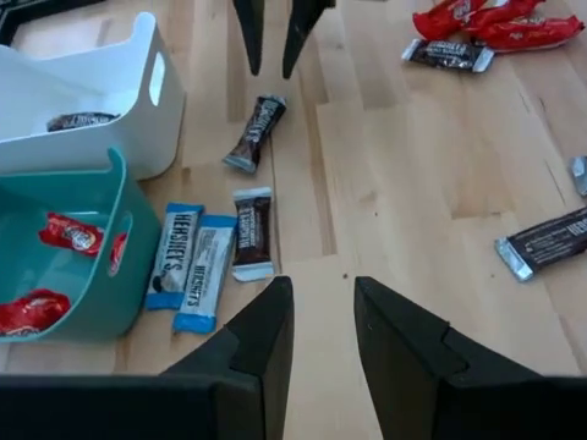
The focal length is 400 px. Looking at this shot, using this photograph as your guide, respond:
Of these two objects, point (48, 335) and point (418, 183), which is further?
point (418, 183)

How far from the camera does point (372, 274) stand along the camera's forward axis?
0.935 ft

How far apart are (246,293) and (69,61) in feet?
1.02

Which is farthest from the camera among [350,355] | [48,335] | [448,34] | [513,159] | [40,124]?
[40,124]

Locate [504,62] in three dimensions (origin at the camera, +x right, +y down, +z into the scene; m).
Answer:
(0.189, -0.141, 0.355)

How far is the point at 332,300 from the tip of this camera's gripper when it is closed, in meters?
0.18

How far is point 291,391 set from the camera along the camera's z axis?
25.7 centimetres

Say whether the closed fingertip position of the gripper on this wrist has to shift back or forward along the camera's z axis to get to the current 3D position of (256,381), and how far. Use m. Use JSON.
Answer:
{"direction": "back", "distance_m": 0.053}

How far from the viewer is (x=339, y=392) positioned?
0.25 metres

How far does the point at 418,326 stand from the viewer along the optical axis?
0.246 ft

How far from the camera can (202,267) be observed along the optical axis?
0.981 feet

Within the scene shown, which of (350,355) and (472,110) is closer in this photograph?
(350,355)

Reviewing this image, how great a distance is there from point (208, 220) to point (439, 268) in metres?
0.18

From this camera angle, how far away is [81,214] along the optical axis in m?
0.36

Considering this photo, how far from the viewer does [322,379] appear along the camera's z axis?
257 mm

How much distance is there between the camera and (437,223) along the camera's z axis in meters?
0.29

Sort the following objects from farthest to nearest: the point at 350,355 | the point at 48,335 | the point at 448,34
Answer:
the point at 448,34 → the point at 350,355 → the point at 48,335

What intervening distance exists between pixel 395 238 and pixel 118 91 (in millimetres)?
339

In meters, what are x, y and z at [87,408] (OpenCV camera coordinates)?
(-0.019, 0.017, 0.035)

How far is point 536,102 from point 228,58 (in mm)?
302

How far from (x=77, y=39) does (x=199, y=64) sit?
0.20 m

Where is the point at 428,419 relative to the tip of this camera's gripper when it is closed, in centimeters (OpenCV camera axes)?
(1.3, 1.1, -4.7)

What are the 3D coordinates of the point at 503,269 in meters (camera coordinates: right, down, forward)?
(0.142, 0.034, 0.269)

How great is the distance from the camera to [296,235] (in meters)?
0.31

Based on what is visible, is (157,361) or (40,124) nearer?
(157,361)

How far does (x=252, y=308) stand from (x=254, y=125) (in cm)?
29.6

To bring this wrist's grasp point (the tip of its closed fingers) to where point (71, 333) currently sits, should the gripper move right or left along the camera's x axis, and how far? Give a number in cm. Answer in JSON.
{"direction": "left", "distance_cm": 14.6}
